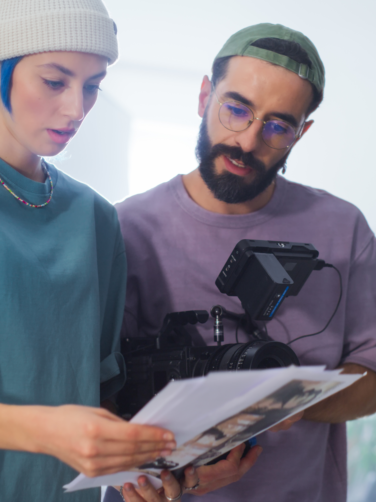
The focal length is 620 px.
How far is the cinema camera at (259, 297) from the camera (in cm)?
94.7
